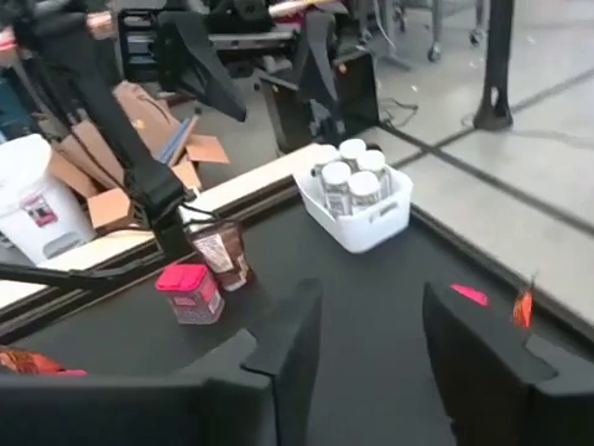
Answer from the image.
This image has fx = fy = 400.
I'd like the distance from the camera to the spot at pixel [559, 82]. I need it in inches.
It's about 108.0 in away.
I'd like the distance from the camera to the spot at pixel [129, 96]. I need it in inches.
It's about 94.5 in away.
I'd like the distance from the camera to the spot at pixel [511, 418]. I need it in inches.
It's about 2.3 in away.
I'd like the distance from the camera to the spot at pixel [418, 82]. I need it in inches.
It's about 129.3 in away.
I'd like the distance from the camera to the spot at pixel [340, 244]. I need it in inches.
It's about 26.7 in away.
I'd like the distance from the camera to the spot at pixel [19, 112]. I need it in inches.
It's about 94.2 in away.
